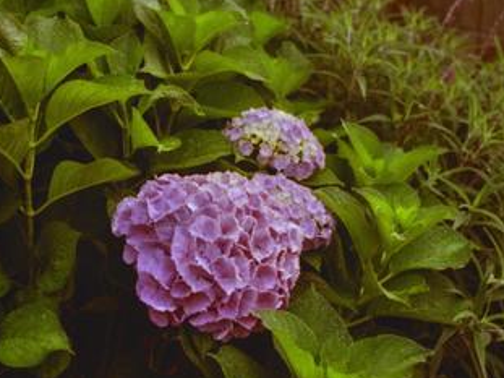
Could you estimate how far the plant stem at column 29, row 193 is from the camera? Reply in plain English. The range from the camera to the plant stem at column 29, row 193 is 117.6 cm.
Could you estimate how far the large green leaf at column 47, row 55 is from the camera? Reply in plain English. The range from the camera to the large green leaf at column 47, row 55 is 114.0 cm.
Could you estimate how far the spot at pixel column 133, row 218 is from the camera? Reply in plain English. The range from the camera to the spot at pixel column 133, row 218 is 115.6 cm.
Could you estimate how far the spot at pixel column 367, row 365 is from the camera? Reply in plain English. The range from the camera to the spot at pixel column 367, row 365 is 113.9 cm.
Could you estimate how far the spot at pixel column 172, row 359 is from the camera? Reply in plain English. The range from the camera to the spot at pixel column 172, row 359 is 132.3 cm.
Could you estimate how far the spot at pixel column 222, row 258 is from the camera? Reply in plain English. The range from the camera to the spot at pixel column 222, row 258 is 112.5 cm.
